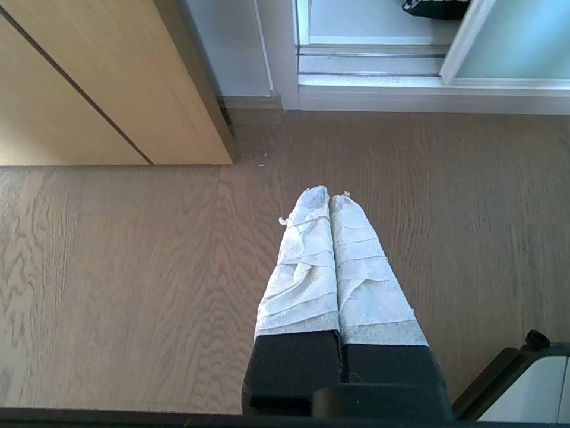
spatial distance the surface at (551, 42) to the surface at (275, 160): 47.7 cm
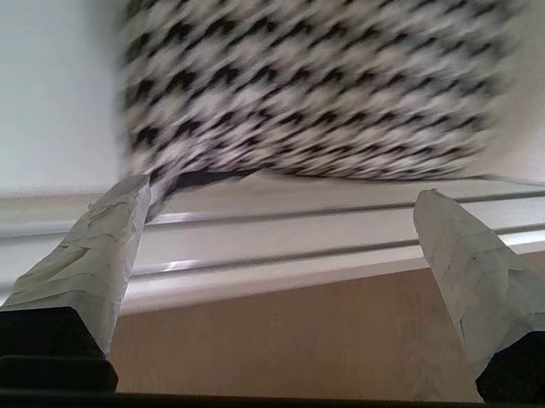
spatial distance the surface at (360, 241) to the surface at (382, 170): 14.0 cm
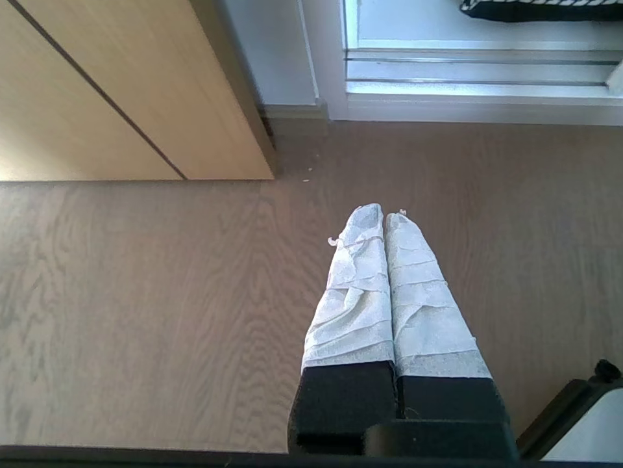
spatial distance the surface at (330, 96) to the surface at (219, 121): 22.7 cm
